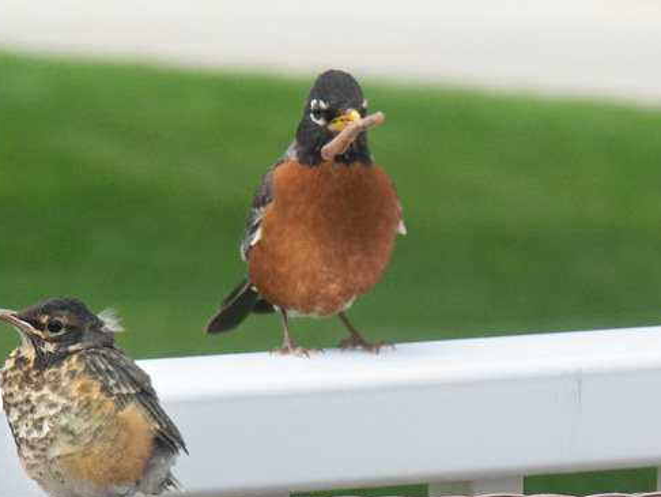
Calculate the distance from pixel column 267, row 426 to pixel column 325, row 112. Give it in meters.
0.3
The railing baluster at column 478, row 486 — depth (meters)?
1.6
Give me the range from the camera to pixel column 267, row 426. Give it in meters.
1.5
